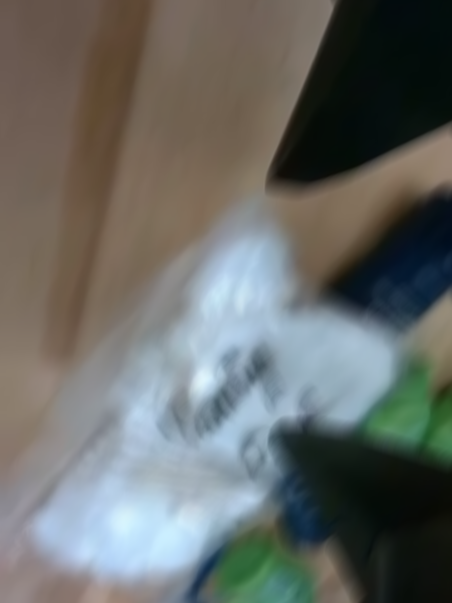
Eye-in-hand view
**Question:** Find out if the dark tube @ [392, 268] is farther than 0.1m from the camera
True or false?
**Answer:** True

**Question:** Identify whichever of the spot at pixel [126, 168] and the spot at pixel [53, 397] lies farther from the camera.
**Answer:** spot at pixel [53, 397]

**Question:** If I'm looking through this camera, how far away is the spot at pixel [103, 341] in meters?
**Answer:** 0.135

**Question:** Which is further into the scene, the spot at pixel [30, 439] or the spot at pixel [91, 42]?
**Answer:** spot at pixel [30, 439]

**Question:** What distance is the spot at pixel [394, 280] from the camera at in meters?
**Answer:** 0.142

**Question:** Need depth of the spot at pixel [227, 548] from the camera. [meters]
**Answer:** 0.223

